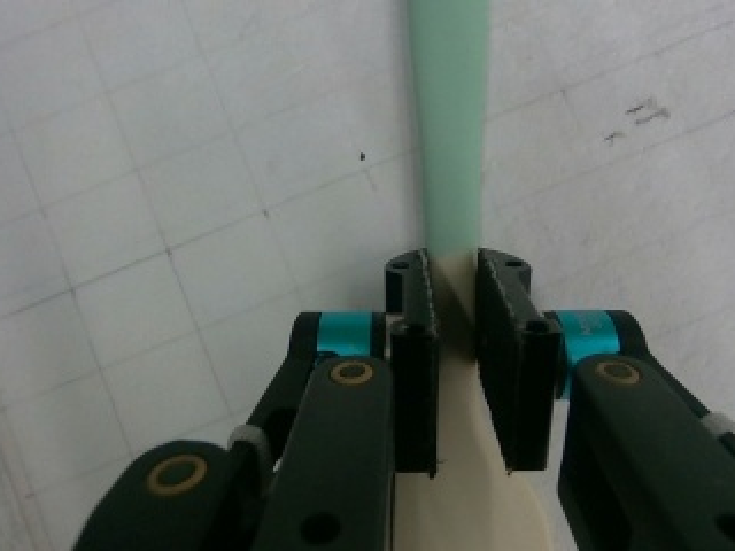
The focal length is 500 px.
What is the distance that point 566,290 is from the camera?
0.107 metres

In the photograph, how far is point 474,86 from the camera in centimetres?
11.1

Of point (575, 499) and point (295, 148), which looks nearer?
point (575, 499)

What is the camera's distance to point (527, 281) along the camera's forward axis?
0.086 metres

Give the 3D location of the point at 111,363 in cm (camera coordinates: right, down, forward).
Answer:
(-5.7, 2.0, 11.5)

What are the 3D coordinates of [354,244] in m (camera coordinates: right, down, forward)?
(-0.003, -0.007, 0.112)

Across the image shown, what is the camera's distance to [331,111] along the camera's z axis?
4.47 inches

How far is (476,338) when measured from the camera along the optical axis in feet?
0.300

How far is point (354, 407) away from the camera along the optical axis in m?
0.060

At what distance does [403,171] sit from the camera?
0.111 m

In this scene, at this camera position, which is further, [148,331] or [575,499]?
[148,331]

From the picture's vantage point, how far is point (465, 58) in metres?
0.111

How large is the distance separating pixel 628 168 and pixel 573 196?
14 millimetres

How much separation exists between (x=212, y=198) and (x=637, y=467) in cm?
9.8

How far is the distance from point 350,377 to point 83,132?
0.307 ft

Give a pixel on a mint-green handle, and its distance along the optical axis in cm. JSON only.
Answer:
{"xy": [455, 118], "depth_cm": 11.1}
